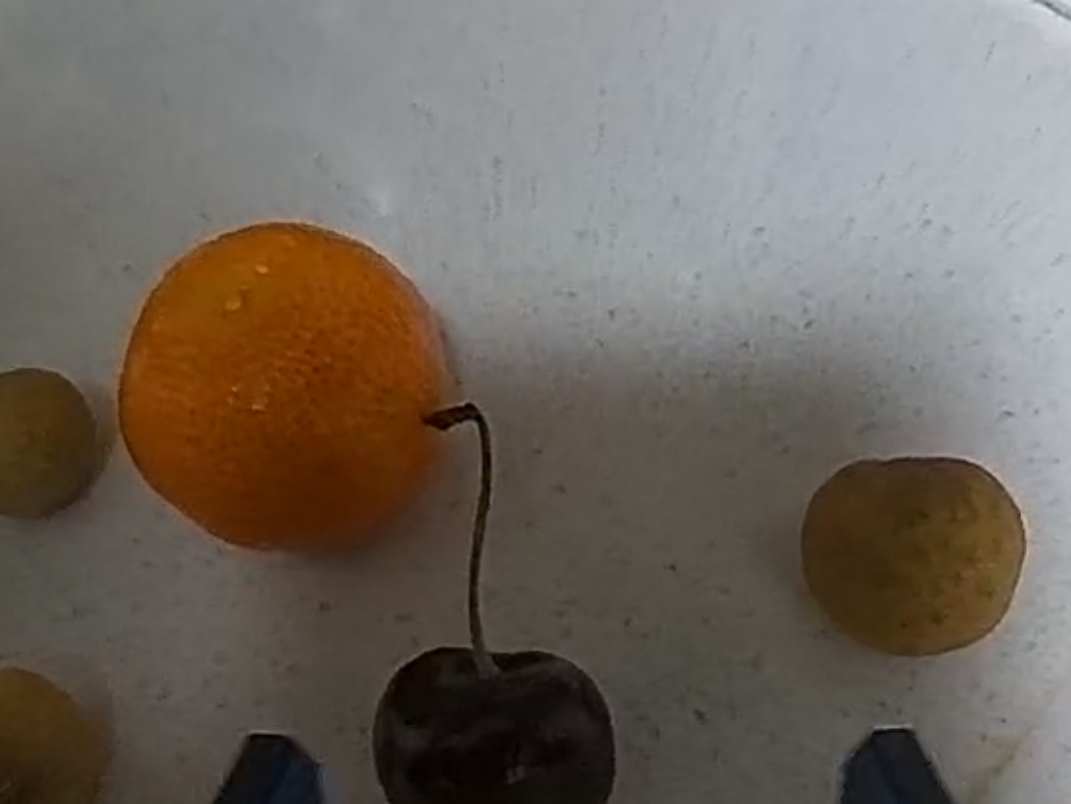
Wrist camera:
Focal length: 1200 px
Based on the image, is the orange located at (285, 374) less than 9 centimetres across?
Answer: Yep
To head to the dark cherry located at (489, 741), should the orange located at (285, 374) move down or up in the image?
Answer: Down
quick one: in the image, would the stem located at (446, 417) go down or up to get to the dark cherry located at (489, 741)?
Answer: Down
